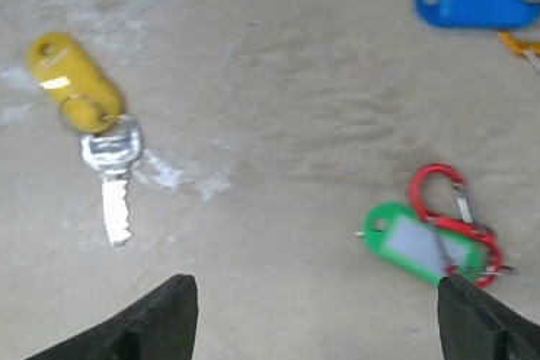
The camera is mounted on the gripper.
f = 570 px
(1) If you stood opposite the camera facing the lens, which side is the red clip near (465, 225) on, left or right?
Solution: Left
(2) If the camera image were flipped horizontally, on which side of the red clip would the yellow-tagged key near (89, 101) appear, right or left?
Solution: Right
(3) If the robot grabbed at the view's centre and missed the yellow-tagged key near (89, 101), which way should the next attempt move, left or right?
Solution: Left
